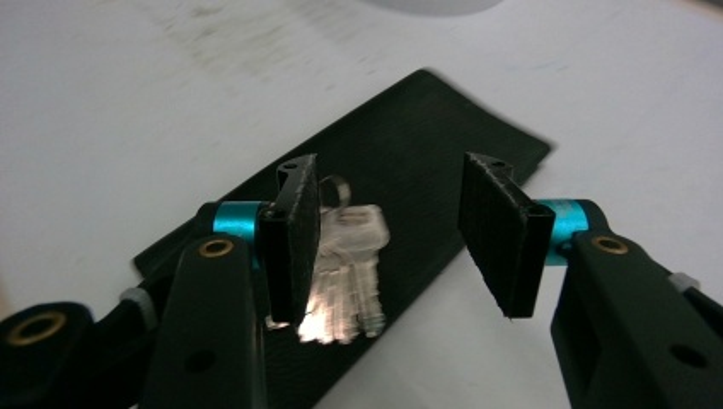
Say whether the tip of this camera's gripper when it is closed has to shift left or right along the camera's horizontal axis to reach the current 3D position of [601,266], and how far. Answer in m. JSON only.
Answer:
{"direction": "right", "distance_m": 0.035}

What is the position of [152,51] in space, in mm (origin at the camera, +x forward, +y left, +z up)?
(257, 146, 106)

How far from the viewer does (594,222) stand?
83 millimetres

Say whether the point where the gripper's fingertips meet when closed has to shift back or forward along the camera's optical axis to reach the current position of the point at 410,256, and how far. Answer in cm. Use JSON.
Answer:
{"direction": "forward", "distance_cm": 5.0}

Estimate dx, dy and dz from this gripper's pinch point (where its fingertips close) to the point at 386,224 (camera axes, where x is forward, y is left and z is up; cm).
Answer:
(5.9, -0.3, -0.3)

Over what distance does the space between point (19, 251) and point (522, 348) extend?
8.91 inches

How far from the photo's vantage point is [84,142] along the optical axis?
8.15 inches

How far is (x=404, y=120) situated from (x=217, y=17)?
0.607 ft

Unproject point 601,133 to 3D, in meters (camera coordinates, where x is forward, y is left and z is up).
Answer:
(0.225, -0.147, 0.043)

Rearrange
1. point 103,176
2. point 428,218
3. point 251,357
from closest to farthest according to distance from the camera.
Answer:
point 251,357 < point 428,218 < point 103,176

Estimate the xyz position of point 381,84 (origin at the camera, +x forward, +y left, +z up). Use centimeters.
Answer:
(24.5, -1.3, 7.9)

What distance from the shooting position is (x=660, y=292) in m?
0.062

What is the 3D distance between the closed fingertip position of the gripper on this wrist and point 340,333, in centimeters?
5.8

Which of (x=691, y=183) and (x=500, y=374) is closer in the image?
(x=500, y=374)

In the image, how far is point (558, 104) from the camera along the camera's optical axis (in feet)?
0.784

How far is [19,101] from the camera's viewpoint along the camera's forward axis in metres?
0.224

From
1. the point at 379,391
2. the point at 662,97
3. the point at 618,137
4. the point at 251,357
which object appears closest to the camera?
the point at 251,357

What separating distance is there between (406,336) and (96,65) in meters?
0.263

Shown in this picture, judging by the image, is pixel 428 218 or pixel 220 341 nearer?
pixel 220 341

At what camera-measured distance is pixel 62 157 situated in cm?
20.1

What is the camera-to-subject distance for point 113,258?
0.168 meters

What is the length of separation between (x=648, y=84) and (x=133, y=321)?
0.324 metres

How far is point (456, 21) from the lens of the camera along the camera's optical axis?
0.962ft

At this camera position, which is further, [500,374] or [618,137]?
[618,137]

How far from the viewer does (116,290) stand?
160 millimetres

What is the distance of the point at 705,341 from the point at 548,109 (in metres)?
0.212

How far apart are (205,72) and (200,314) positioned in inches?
9.02
